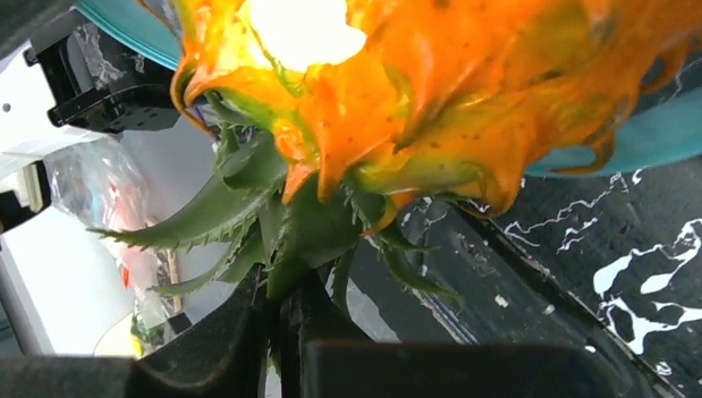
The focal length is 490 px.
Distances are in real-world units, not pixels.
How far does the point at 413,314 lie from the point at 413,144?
27.5cm

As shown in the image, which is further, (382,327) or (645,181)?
(382,327)

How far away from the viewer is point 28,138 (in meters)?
0.323

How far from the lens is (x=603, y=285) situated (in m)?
0.245

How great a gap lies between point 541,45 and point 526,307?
0.734 ft

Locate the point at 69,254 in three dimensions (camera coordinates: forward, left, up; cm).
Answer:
(235.6, 142.4, -28.0)

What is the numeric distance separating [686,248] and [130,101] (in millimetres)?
315

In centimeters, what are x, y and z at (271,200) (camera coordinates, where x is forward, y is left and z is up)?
(11.1, 1.8, 0.0)

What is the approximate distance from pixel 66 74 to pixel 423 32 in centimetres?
31.0

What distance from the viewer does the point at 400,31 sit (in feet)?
0.269

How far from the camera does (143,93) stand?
321mm

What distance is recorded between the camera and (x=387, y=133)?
0.283 feet

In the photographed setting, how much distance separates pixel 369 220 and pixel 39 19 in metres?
0.089

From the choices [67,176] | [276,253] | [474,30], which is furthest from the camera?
[67,176]

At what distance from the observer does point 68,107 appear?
0.307 meters

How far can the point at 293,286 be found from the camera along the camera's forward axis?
11.7 cm

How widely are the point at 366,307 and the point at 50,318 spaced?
90.05 inches

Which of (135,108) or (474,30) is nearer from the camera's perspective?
(474,30)

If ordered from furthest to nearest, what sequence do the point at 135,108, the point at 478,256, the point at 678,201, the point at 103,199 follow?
the point at 103,199 → the point at 135,108 → the point at 478,256 → the point at 678,201

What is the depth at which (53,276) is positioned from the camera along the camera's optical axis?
7.422 ft

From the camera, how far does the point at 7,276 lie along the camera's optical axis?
216.9 cm

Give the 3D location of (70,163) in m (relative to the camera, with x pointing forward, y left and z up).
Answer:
(0.803, 0.480, 0.061)

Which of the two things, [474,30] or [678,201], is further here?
[678,201]
